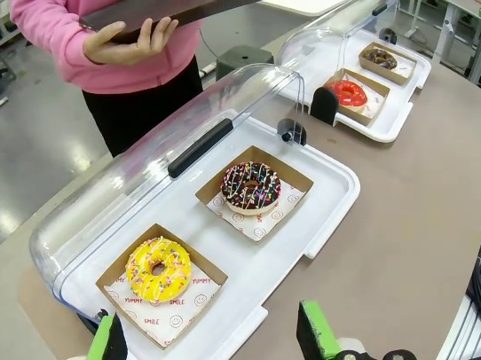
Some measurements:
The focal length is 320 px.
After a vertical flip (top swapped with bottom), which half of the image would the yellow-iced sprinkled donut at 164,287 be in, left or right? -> left
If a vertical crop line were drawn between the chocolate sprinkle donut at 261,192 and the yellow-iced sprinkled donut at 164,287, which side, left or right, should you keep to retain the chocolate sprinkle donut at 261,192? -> right
